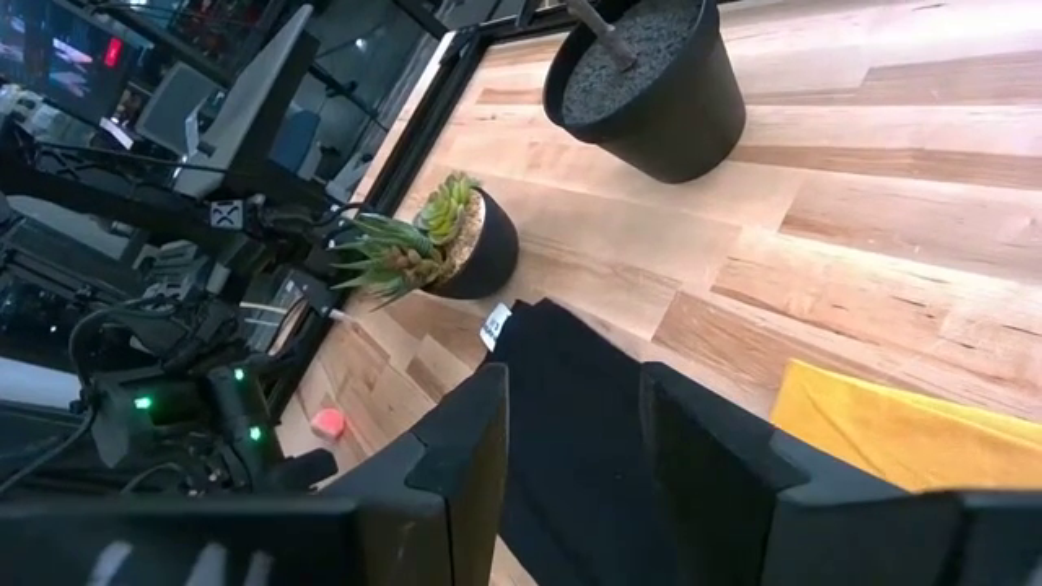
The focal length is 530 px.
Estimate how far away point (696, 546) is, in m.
0.08
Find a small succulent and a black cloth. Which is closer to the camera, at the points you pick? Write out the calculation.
Small succulent: at (440, 218), depth ≈ 44.8 cm
Black cloth: at (583, 529), depth ≈ 30.8 cm
Compare the depths: 30.8 < 44.8
Closer to the camera: black cloth
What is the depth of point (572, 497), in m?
0.32
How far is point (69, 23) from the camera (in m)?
0.96
